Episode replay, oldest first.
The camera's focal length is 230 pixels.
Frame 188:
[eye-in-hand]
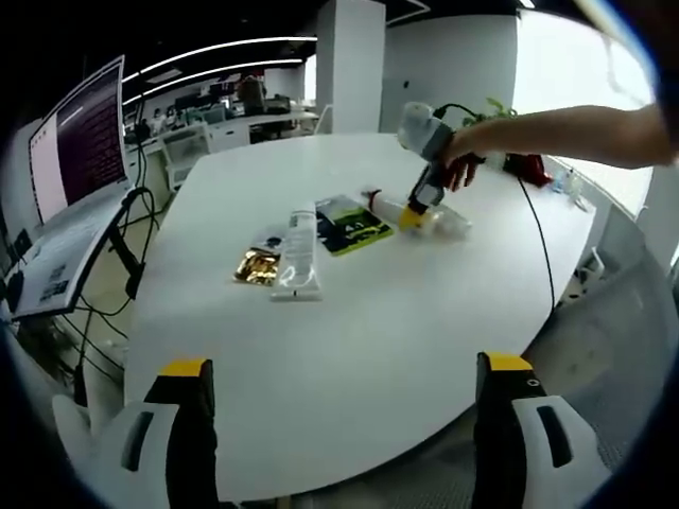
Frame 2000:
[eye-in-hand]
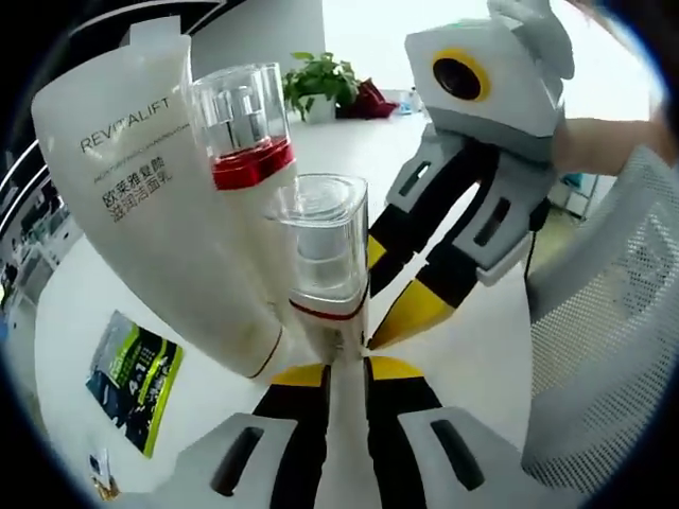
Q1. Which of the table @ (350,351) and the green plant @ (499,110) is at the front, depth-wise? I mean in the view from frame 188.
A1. the table

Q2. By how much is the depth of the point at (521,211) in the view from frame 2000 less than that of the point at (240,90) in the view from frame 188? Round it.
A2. 277 cm

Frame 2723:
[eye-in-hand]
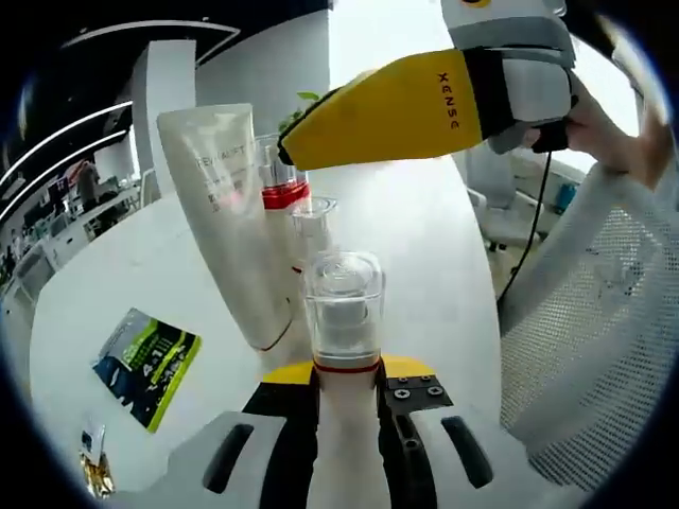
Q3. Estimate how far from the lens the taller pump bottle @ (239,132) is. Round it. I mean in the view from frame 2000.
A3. 7 cm

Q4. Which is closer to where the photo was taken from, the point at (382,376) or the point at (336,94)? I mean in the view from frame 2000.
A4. the point at (382,376)

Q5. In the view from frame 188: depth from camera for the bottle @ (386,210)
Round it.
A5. 40 cm

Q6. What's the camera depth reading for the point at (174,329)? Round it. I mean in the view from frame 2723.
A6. 19 cm

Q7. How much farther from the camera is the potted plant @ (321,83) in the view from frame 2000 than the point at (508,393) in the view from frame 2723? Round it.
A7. 58 cm

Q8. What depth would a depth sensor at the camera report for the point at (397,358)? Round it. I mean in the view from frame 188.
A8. 21 cm

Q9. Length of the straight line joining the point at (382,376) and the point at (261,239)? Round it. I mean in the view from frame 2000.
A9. 8 cm

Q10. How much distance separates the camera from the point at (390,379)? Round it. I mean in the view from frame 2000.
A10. 8 cm

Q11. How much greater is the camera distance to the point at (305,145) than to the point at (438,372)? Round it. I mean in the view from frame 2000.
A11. 41 cm

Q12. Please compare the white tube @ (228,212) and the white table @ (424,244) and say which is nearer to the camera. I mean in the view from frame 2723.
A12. the white tube

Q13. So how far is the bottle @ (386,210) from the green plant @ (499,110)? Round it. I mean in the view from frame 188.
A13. 106 cm

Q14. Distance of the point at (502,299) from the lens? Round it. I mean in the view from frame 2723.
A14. 21 cm

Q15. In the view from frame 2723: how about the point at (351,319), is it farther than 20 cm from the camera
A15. no

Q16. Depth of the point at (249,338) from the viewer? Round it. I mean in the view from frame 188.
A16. 22 cm

